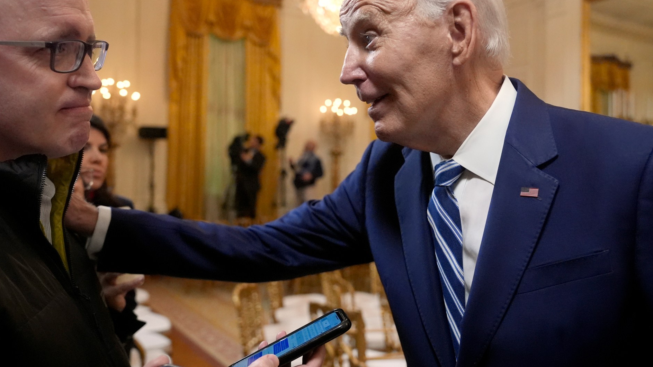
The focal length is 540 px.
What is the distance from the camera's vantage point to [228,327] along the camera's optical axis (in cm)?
588

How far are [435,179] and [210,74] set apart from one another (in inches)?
363

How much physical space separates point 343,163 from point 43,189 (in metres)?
10.2

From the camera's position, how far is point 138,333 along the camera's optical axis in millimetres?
3596

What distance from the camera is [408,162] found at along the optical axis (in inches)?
58.4

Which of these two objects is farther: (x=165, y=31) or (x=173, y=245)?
(x=165, y=31)

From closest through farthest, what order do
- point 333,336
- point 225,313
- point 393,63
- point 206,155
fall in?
point 333,336 → point 393,63 → point 225,313 → point 206,155

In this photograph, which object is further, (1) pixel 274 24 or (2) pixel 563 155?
(1) pixel 274 24

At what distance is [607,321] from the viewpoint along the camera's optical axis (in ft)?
3.50

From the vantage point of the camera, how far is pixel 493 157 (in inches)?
50.7

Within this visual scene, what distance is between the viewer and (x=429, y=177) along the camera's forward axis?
144 cm

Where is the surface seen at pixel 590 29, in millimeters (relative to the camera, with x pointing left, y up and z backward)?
(-4280, 2492, -8642)

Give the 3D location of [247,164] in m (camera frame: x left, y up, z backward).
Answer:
(1.38, 0.34, -9.58)

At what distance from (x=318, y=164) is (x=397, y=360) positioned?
7.21 meters

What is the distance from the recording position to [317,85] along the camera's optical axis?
1095 cm

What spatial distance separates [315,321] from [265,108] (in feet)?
31.2

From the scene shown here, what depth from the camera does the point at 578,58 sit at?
8.79m

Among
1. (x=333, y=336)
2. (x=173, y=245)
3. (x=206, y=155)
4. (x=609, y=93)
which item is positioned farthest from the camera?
(x=206, y=155)

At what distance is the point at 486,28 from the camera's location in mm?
1344

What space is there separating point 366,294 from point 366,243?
3343mm

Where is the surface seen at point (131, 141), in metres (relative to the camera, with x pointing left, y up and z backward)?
(3.36, 0.73, -9.41)

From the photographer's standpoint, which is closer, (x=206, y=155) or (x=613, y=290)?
(x=613, y=290)

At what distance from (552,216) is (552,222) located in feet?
0.05
